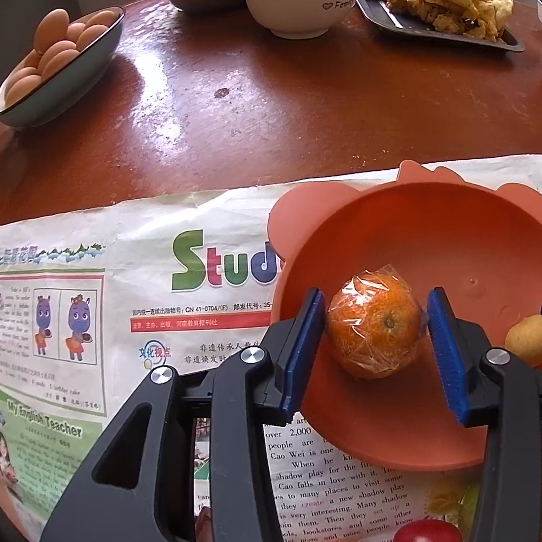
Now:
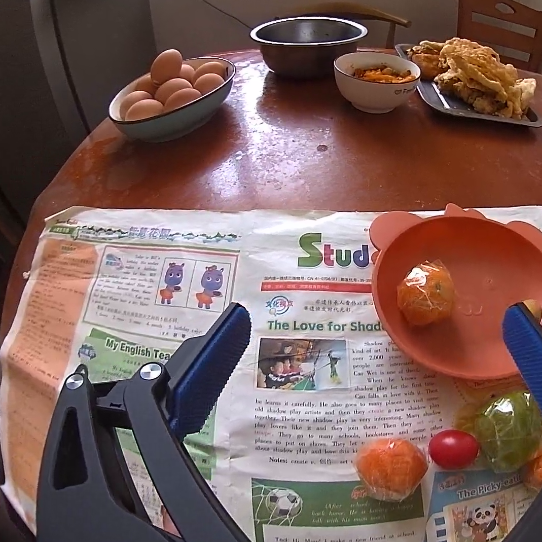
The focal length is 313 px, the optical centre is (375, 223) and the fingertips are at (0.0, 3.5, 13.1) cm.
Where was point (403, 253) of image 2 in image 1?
[330, 253]
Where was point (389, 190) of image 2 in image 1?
[313, 142]
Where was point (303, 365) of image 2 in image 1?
[199, 445]
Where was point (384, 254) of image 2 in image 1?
[293, 262]
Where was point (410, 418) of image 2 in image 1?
[364, 508]
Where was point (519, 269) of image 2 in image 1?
[516, 258]
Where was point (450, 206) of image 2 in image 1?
[407, 165]
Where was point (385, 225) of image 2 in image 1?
[295, 211]
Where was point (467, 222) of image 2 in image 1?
[435, 191]
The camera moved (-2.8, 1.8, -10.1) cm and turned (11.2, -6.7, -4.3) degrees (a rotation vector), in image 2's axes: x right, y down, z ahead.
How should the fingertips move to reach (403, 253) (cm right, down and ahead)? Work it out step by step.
Match in image 1: (330, 253)
Lens distortion: small
Corrected for the turn = (330, 253) rotated by (-11.2, 6.7, 4.3) degrees = (361, 314)
Parallax in y = 314 − 253 = 61 px
Pixels from centre = 314 − 223 = 91 px
Depth = (focal length × move down − pixels from centre × move ahead) / parallax = (313 × 1.8 − 91 × (-10.1)) / 61 = (563.4 − (-919.1)) / 61 = 1482.5 / 61 = 24.3 cm
Right of the camera = (x − centre x) × depth / focal length = (403 − 375) × 24.3 / 313 = 2.2 cm
Down from the camera = (y − centre y) × depth / focal length = (253 − 223) × 24.3 / 313 = 2.3 cm
Offset = (right, down, depth) − fingertips = (2.2, 2.3, 24.3) − (0.0, 3.5, 13.1) = (2.2, -1.2, 11.2) cm
Between the fingers? no
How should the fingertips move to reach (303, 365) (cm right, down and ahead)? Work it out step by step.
Match in image 1: (199, 445)
Lens distortion: too large to triangulate
Depth by eye ≈ 18.6 cm
Right of the camera ≈ -4.7 cm
Down from the camera ≈ 9.3 cm
Offset = (right, down, depth) − fingertips = (-4.7, 9.3, 18.6) − (0.0, 3.5, 13.1) = (-4.7, 5.8, 5.5) cm
Between the fingers? no
